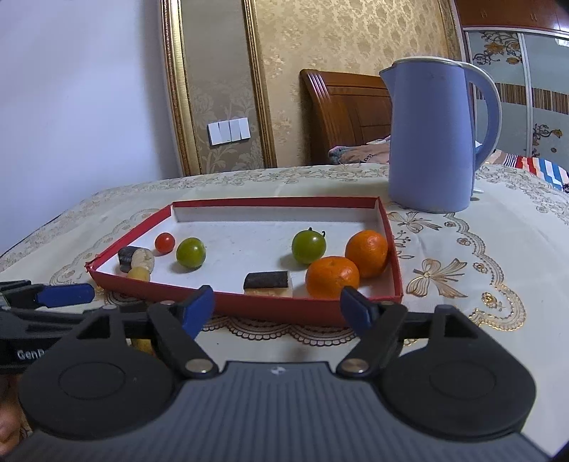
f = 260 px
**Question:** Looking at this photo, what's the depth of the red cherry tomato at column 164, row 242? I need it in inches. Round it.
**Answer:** Roughly 12 inches.

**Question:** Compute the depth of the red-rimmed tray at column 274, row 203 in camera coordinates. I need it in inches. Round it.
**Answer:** Roughly 14 inches.

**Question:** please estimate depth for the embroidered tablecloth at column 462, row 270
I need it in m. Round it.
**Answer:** Roughly 0.21 metres.

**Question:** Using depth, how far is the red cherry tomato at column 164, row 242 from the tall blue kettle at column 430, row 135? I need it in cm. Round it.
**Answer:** Roughly 39 centimetres.

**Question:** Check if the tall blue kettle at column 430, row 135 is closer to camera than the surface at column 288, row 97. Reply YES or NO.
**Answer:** YES.

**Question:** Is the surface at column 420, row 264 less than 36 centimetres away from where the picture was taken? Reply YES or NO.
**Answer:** YES.

